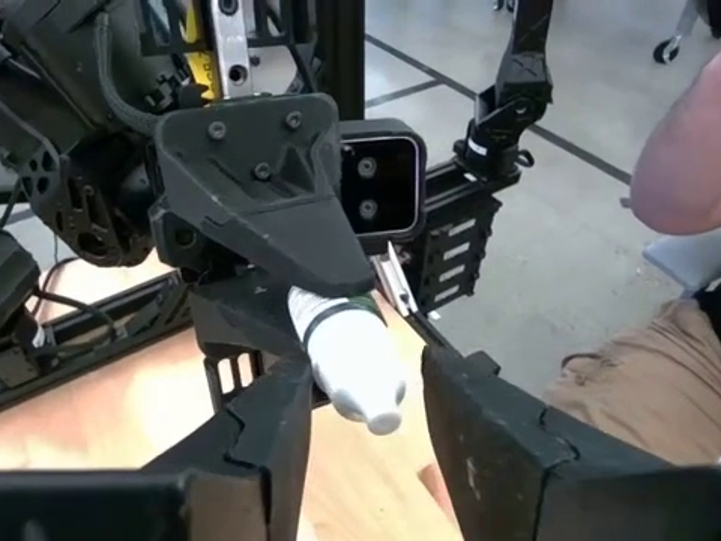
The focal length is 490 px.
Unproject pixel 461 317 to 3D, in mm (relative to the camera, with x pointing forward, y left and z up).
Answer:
(1434, -289, -137)

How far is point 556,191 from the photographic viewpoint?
1.86 meters

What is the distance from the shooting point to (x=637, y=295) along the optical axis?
1509 millimetres

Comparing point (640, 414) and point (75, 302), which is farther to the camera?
point (640, 414)

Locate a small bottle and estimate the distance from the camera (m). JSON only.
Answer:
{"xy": [346, 349], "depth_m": 0.090}

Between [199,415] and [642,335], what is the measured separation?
2.224 ft

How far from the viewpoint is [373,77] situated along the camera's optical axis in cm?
252.3

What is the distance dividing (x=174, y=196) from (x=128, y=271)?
44.9 centimetres

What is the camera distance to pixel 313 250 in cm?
10.6

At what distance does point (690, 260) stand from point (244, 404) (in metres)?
0.84

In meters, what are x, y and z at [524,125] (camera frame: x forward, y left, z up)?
(0.616, -0.200, 0.178)

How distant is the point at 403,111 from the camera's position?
227.2cm

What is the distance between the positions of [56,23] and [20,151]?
8.5 centimetres

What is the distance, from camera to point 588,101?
2.33m

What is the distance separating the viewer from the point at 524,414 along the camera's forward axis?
74 millimetres

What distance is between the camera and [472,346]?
136.6cm

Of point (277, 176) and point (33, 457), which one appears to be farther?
point (33, 457)

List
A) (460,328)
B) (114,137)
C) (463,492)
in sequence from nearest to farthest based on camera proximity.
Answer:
1. (463,492)
2. (114,137)
3. (460,328)
